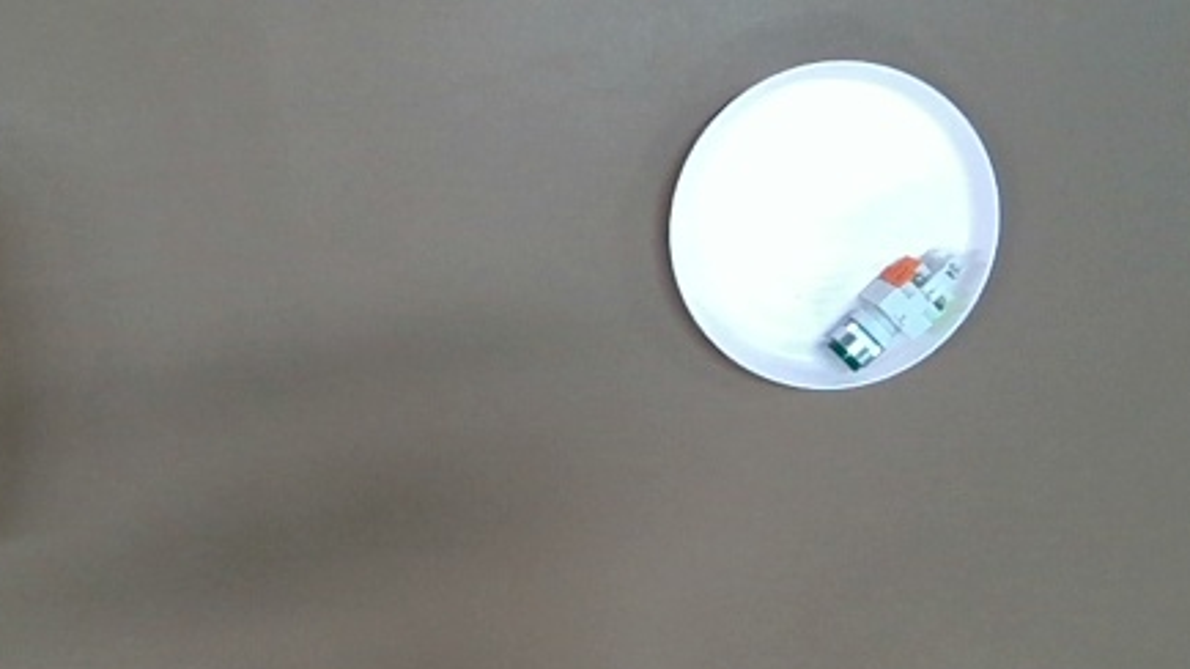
Edge to edge, the white plate spans 186 millimeters.
Seen from the camera, the white plate lies at a depth of 604 millimeters.
